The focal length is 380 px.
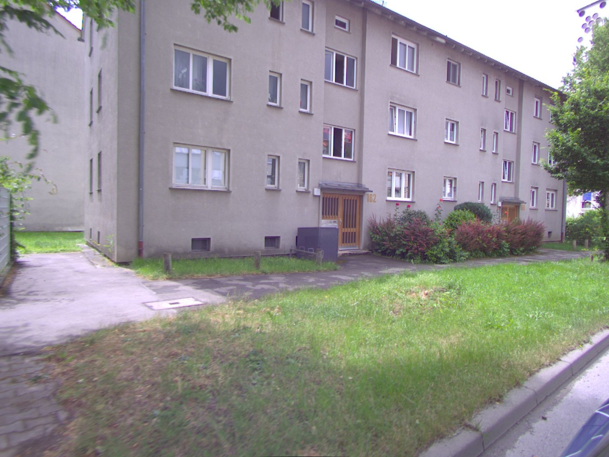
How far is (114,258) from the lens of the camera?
9828 millimetres

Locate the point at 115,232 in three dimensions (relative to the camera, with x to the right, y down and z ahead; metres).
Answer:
(-4.91, 0.10, 9.80)

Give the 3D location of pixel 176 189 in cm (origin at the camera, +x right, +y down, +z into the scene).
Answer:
(-354, -105, 1044)

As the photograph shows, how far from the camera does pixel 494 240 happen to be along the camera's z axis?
14.7 metres

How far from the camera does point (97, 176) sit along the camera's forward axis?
42.6 feet

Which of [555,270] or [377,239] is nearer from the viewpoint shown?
[555,270]

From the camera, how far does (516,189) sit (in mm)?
21456

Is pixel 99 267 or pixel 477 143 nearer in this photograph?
pixel 99 267

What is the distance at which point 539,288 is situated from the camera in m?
7.00

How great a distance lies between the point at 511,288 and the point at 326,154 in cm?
844

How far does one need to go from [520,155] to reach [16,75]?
945 inches

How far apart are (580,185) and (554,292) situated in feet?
26.5

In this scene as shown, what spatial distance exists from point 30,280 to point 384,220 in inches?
409

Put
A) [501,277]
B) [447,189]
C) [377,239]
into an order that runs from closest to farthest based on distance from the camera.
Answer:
[501,277]
[377,239]
[447,189]

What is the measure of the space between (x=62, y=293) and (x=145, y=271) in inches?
79.2

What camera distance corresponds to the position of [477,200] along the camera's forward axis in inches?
645

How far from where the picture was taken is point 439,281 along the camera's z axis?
23.2 ft

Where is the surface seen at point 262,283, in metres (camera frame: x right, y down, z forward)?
(-0.85, 1.07, 7.69)

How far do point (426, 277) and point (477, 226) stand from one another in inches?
335

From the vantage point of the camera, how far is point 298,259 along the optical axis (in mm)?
11062

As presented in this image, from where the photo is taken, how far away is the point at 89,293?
6286mm

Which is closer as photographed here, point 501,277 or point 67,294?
point 67,294

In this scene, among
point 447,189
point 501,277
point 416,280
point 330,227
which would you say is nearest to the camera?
point 416,280
